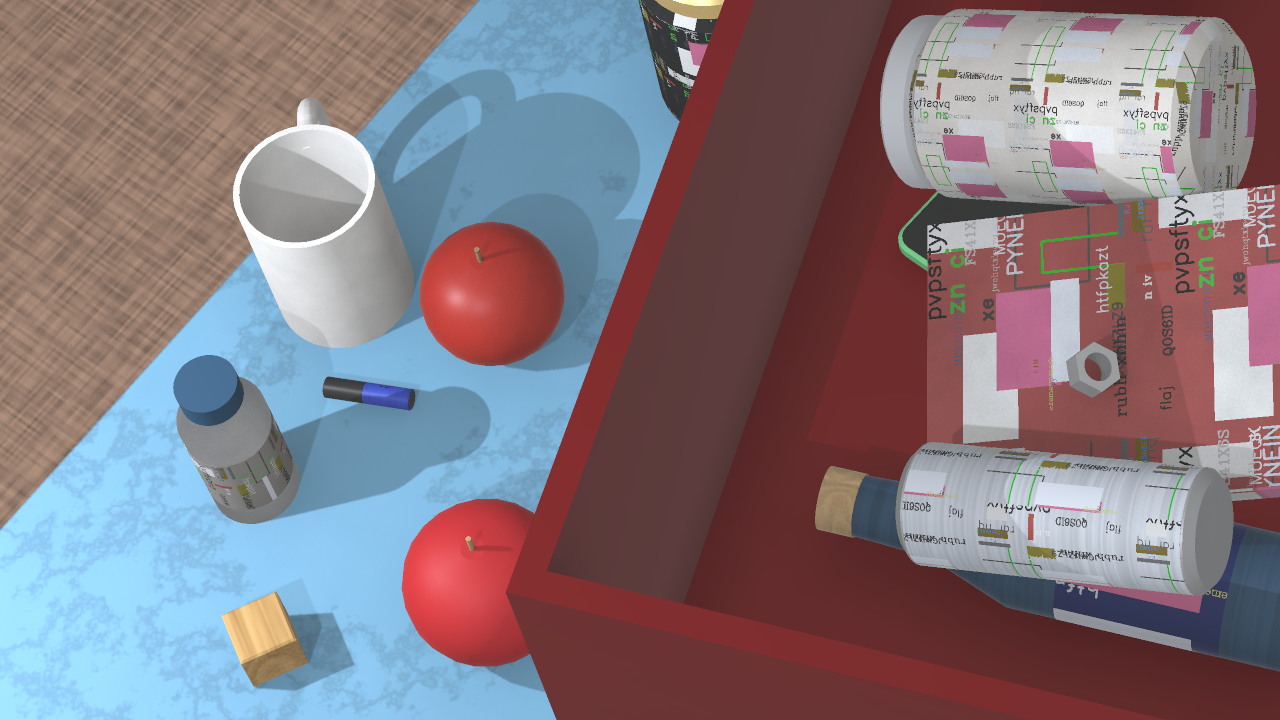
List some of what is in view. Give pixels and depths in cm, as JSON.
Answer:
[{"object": "mug", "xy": [312, 203], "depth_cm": 181.0}, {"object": "nut", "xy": [1103, 362], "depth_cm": 158.5}]

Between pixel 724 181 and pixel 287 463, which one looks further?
pixel 287 463

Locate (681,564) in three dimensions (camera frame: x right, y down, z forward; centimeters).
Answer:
(1.9, 9.4, 169.3)

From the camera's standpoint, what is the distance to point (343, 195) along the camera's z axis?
1806 millimetres

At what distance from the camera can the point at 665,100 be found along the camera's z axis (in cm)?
183.7

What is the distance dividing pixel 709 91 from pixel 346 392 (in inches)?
11.53

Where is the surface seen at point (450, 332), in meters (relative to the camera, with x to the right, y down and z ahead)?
(-0.090, -0.013, 1.751)

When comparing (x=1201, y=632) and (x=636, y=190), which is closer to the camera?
(x=1201, y=632)

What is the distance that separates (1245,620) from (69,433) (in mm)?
1335

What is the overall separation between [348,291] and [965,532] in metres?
0.366

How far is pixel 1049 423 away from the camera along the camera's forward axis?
1.596 metres

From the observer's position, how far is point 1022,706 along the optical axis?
142.9 cm

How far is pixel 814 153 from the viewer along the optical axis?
1770 millimetres

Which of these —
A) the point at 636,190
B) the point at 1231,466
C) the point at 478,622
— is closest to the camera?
the point at 1231,466

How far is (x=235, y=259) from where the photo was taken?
281.0 cm

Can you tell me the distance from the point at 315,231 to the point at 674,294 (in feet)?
1.003

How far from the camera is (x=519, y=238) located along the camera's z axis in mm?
1755

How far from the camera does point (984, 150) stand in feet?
5.360
